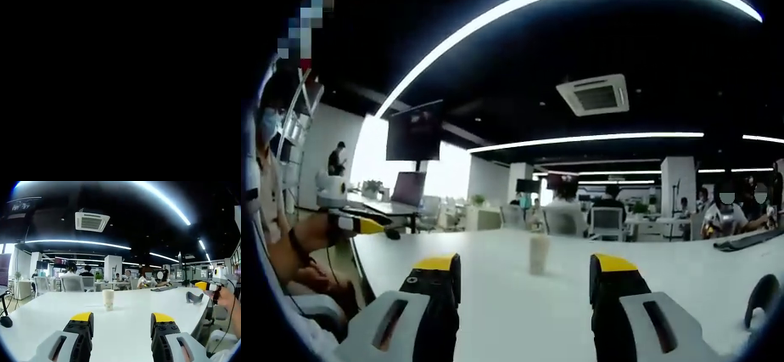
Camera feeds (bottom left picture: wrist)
* **the spot at pixel (66, 229) depth from viewpoint (m):** 2.6
* **point-to-point distance the spot at pixel (154, 263)–the pale paper cup at (108, 299) (m):** 5.2
* **distance from the spot at pixel (159, 221) to the spot at pixel (194, 243) (m):** 2.4
